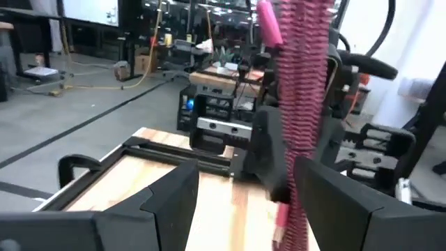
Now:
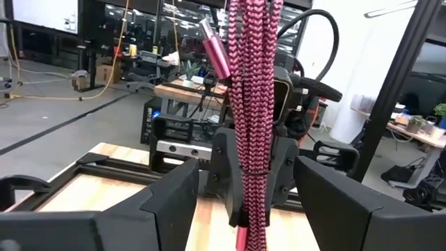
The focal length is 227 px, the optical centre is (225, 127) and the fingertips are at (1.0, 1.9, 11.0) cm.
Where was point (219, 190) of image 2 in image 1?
[258, 170]
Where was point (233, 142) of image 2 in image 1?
[275, 120]
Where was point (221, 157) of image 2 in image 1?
[262, 135]
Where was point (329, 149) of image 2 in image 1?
[379, 133]
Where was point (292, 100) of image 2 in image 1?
[339, 78]
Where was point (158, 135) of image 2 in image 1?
[199, 112]
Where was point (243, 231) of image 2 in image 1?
[285, 207]
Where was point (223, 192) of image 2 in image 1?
[262, 171]
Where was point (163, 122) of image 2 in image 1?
[204, 99]
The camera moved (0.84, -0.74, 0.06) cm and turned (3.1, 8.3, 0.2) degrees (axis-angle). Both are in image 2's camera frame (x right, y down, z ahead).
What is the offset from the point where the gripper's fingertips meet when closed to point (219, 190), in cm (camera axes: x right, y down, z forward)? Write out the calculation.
Same point in image 1: (258, 170)
Lens distortion: small
With the camera's turn undone = (258, 170) rotated by (-3.1, -8.3, -0.2) degrees = (225, 182)
Shift in y = 182 − 190 = -8 px, too small to triangulate
Depth ≈ 18.8 cm
Right of the camera = (x − centre x) × depth / focal length = (219 − 225) × 18.8 / 227 = -0.5 cm
Down from the camera = (y − centre y) × depth / focal length = (190 − 127) × 18.8 / 227 = 5.2 cm
Offset = (right, down, depth) − fingertips = (-0.5, 5.2, 18.8) − (1.0, 1.9, 11.0) = (-1.5, 3.3, 7.8) cm
Between the fingers? no
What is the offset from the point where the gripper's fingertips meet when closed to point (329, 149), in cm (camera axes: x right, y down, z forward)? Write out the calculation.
Same point in image 1: (379, 133)
Lens distortion: small
With the camera's turn undone = (379, 133) rotated by (-3.1, -8.3, -0.2) degrees = (335, 144)
Shift in x = 335 − 329 = 6 px, too small to triangulate
Depth ≈ 20.9 cm
Right of the camera = (x − centre x) × depth / focal length = (329 − 225) × 20.9 / 227 = 9.6 cm
Down from the camera = (y − centre y) × depth / focal length = (149 − 127) × 20.9 / 227 = 2.0 cm
Offset = (right, down, depth) − fingertips = (9.6, 2.0, 20.9) − (1.0, 1.9, 11.0) = (8.6, 0.1, 9.9) cm
Between the fingers? no
